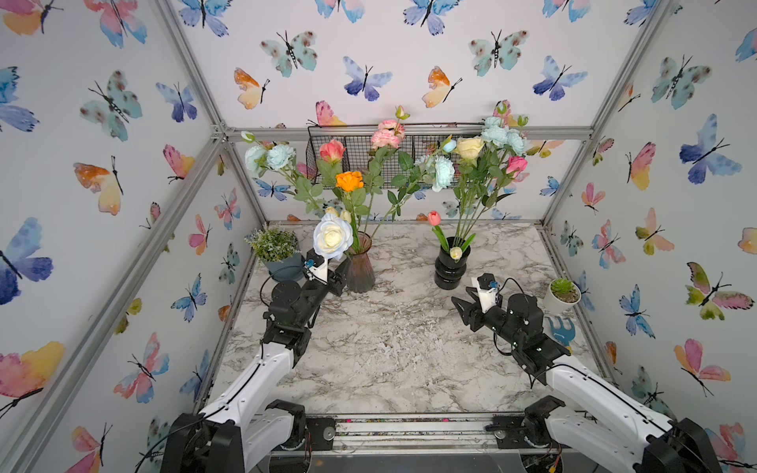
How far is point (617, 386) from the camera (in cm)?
87.6
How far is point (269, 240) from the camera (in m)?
0.934
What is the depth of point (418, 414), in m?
0.785
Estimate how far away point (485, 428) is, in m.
0.756
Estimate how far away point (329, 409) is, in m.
0.794
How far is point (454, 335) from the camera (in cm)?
92.6
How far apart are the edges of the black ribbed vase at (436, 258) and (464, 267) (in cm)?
9.5
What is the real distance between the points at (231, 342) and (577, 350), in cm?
104.7
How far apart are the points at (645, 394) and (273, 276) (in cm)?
115.3
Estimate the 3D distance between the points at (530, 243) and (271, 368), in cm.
101.8
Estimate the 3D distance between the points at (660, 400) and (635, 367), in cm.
8.9
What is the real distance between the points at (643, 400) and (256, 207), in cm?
138.6
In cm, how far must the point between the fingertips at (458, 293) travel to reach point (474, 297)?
4.4
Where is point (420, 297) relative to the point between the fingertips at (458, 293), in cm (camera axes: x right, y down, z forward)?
-8.3, 4.5, 20.1
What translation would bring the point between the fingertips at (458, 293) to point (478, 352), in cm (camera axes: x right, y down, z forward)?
8.1, 19.0, 8.7
